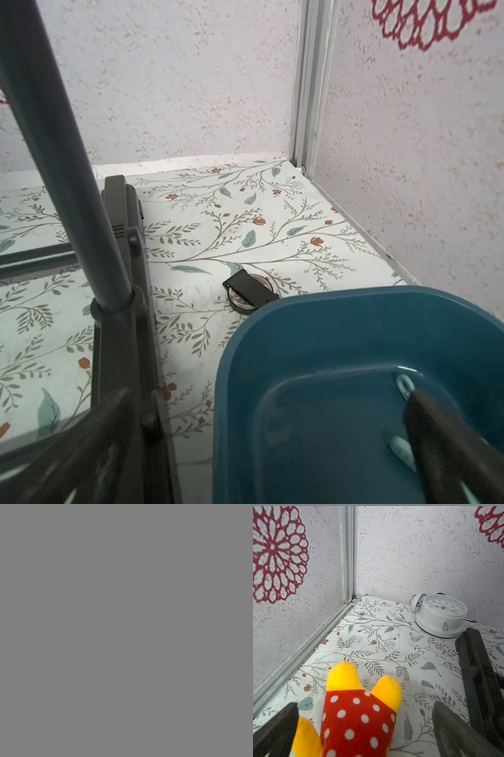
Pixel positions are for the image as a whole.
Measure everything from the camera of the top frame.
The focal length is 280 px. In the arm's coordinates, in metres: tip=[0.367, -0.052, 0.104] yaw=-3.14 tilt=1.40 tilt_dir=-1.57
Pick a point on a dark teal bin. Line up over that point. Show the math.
Dark teal bin: at (308, 314)
Going straight down, the gripper lands at: (270, 494)
Offset right in the image ≈ 0.021 m
Offset up in the image ≈ 0.069 m
Image right, in the arm's axes = (cos(yaw), sin(yaw)) = (cos(-3.14), sin(-3.14)) = (-1.000, -0.002)
Image up, in the arm's axes = (-sin(yaw), cos(yaw)) = (0.002, -1.000)
Move = offset right · image right + offset up · image up = 0.021 · (-1.000, -0.002) + 0.069 · (0.002, -1.000) = (-0.021, -0.069) m
Target = tip + move = (0.367, -0.052) + (-0.021, -0.069) = (0.346, -0.121) m
Length of the move = √((-0.021)² + (-0.069)²) = 0.072 m
Already lined up (within 0.02 m)? 0.072 ≥ 0.02, so no
